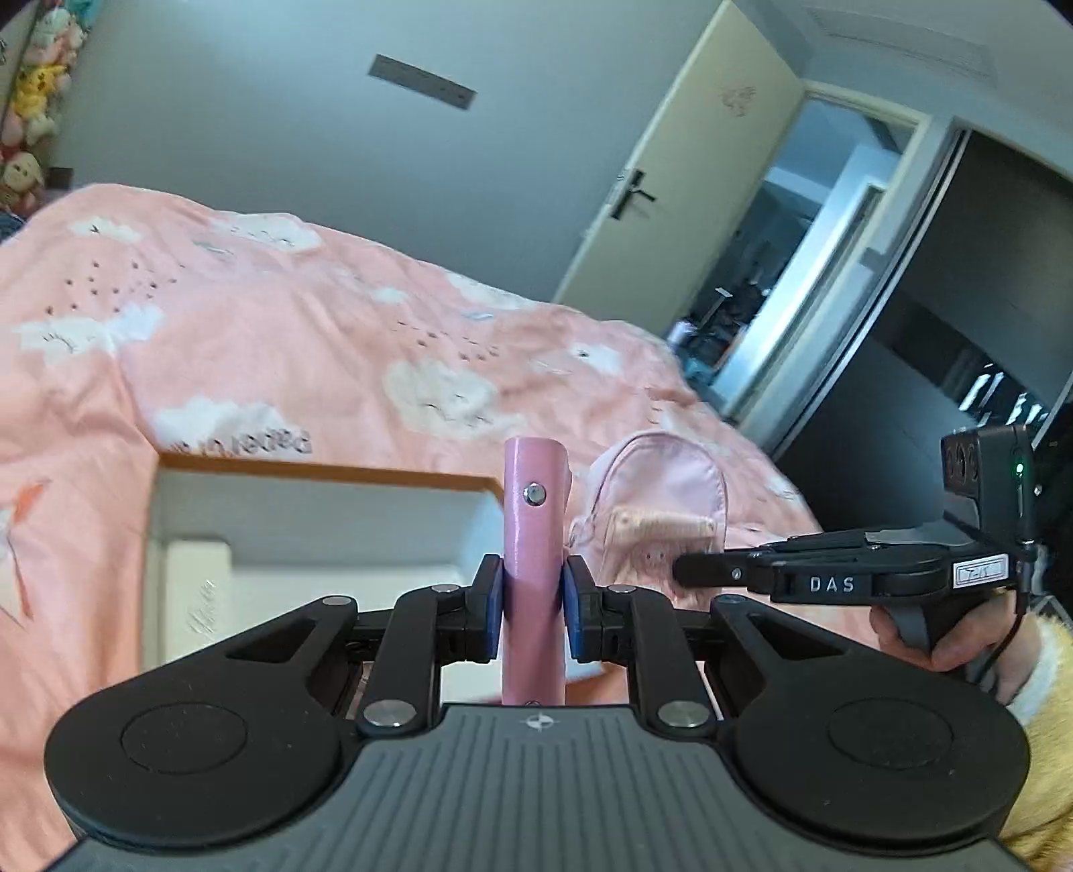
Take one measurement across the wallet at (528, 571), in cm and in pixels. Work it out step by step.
Real span ≈ 1.5 cm
Opposite edges: (504, 571), (561, 572)
Apparent span = √((561 - 504)² + (572 - 571)²) = 57 px
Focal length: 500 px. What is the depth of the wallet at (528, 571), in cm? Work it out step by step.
Distance from the camera = focal length · real span / apparent span = 500 · 1.5 / 57 = 13.2 cm
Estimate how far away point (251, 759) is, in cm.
4.5
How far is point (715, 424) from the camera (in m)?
1.058
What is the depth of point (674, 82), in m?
1.522
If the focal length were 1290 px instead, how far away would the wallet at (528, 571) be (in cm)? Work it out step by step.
Distance from the camera = focal length · real span / apparent span = 1290 · 1.5 / 57 = 33.9 cm
